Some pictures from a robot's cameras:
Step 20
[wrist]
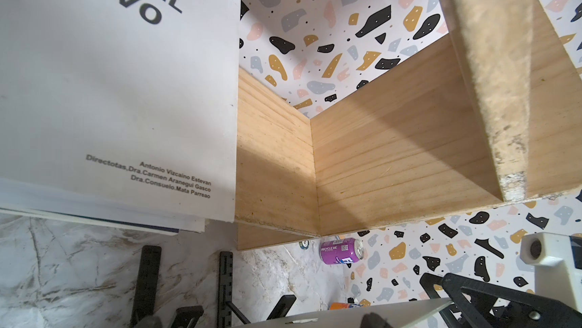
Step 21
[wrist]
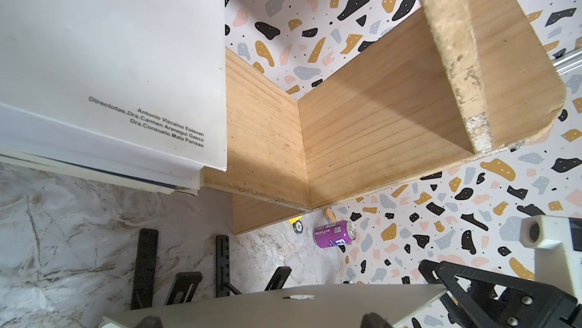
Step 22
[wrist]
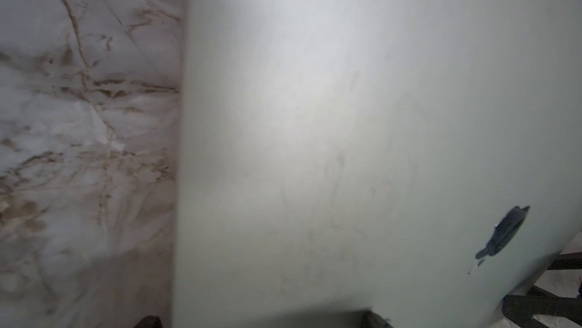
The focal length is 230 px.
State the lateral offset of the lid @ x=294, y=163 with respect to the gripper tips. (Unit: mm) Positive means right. 7
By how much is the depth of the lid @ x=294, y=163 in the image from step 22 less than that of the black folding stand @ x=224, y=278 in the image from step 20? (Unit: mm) 392
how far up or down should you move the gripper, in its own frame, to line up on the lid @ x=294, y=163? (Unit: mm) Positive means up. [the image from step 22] 71
